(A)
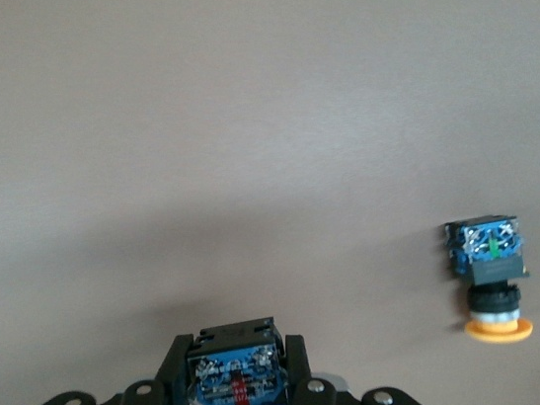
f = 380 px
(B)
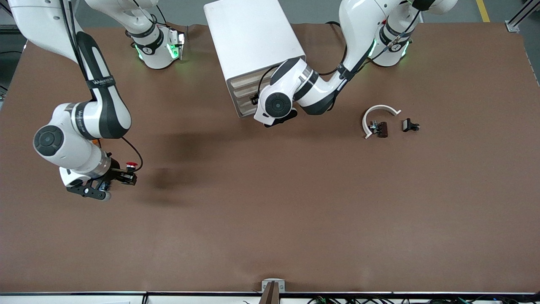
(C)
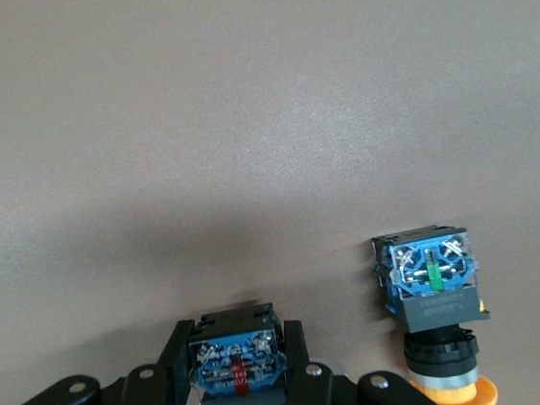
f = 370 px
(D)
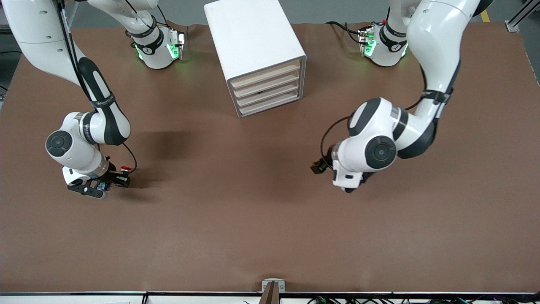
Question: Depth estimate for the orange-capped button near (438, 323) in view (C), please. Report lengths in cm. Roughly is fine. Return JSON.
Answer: {"result_cm": 15}

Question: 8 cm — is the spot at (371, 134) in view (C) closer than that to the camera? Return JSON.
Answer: {"result": false}

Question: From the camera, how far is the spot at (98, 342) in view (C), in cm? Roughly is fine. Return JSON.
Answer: {"result_cm": 17}

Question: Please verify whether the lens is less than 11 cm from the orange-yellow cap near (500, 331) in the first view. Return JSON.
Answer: {"result": false}

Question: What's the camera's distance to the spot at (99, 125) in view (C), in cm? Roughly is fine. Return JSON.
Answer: {"result_cm": 17}

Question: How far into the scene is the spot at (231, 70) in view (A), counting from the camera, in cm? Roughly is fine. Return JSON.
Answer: {"result_cm": 25}

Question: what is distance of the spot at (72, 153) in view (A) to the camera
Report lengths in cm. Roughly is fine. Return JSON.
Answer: {"result_cm": 25}

